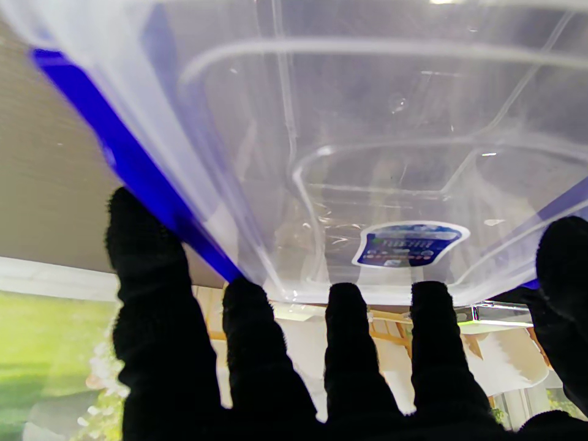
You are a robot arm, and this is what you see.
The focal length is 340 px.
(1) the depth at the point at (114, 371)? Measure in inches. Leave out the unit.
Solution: 17.4
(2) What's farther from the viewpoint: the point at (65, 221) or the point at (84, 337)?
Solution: point at (84, 337)
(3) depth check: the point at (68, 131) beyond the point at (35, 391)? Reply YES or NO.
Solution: NO.
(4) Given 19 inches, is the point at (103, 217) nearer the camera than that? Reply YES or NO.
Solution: YES.
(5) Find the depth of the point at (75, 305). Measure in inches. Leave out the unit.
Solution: 17.9
